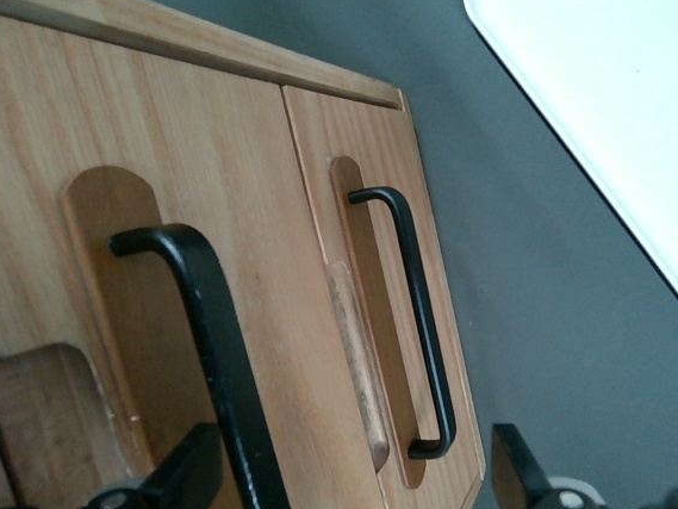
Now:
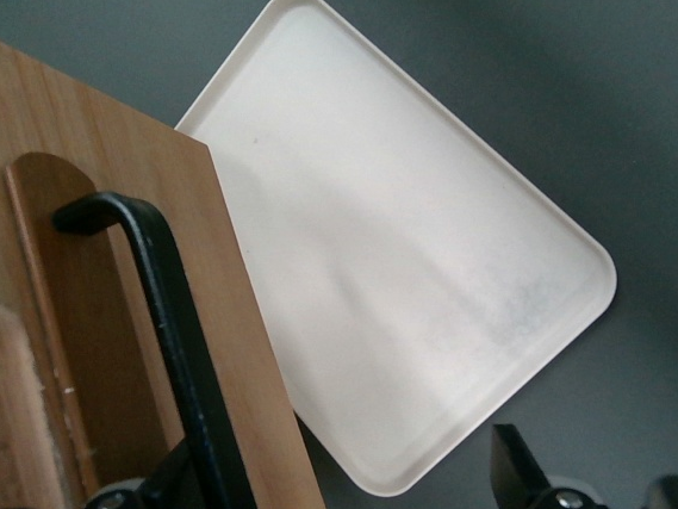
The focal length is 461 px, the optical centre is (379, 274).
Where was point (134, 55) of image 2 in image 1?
out of view
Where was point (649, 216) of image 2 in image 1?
out of view
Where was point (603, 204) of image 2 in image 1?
out of view
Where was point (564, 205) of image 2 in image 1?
out of view
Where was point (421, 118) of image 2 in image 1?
out of view
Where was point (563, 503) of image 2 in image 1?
on the gripper
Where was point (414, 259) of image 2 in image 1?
out of view
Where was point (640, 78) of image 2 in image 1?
out of view
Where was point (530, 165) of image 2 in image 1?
out of view
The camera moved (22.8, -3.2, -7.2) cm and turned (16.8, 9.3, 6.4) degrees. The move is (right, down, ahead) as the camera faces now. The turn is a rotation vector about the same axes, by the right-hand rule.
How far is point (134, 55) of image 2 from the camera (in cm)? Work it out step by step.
Same point in image 1: out of view, so can't triangulate
Depth ≈ 46.1 cm
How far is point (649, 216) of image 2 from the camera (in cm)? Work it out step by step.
Same point in image 1: out of view, so can't triangulate
Depth ≈ 32.4 cm
